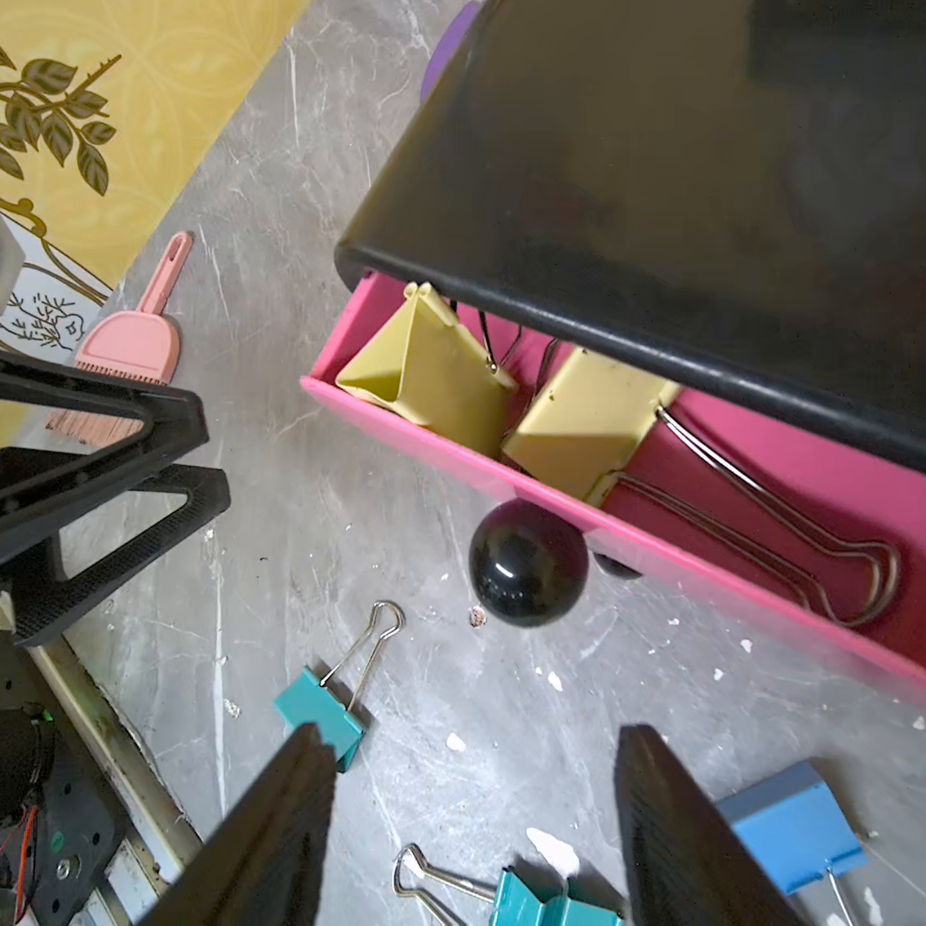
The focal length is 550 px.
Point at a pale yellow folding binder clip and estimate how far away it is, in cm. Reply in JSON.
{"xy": [423, 373], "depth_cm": 14.4}
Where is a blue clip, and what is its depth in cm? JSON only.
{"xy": [308, 703], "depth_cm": 30.3}
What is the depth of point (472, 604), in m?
0.300
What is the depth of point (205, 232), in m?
0.504
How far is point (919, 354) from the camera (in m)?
0.097
